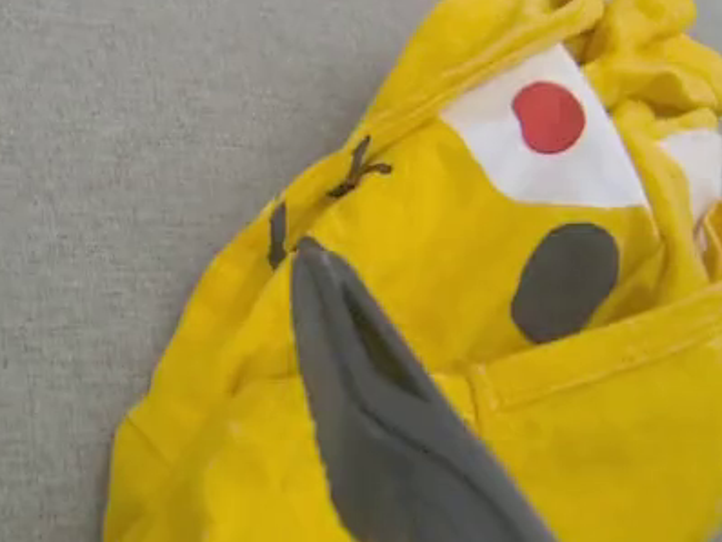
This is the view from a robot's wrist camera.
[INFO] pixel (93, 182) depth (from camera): 0.24 metres
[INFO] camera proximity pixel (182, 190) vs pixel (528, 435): pixel (528, 435)
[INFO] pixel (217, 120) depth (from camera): 0.28 metres
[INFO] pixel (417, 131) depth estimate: 0.26 metres
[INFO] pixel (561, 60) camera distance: 0.28 metres
